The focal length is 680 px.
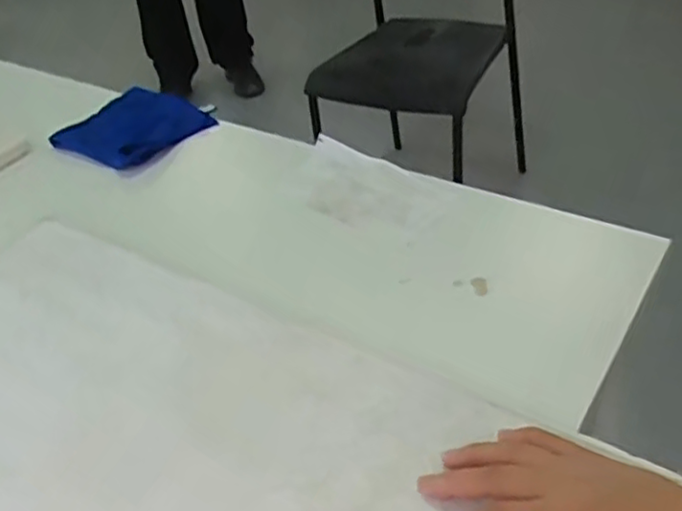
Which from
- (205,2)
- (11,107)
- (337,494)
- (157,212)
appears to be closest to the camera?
(337,494)

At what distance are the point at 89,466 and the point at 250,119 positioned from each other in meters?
2.328

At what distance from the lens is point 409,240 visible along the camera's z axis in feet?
1.950

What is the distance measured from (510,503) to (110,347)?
12.27 inches

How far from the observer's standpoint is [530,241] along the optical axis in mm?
587

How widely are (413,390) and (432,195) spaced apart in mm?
237

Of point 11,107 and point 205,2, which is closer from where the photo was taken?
point 11,107

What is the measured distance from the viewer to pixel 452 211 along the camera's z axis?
2.027ft

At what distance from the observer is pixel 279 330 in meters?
0.510

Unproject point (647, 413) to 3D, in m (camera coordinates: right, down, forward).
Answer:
(0.905, 0.469, 2.016)

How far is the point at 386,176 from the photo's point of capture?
65.8 centimetres

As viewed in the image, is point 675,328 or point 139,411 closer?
point 139,411

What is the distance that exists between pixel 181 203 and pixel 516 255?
0.334 m

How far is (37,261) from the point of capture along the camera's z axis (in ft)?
1.983

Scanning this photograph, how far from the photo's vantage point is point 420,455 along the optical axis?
41.6 cm

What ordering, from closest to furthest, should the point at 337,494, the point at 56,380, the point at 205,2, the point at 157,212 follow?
1. the point at 337,494
2. the point at 56,380
3. the point at 157,212
4. the point at 205,2

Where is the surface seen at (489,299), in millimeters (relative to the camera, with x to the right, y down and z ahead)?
(119, 35, 543)

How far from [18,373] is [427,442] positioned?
305 mm

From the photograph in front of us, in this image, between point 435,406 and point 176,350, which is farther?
point 176,350

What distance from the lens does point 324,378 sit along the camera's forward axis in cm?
46.9

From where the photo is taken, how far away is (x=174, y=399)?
46.9 centimetres

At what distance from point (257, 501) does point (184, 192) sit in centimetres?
38.1

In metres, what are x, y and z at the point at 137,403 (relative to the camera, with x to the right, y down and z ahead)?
(-0.140, 0.102, 0.470)
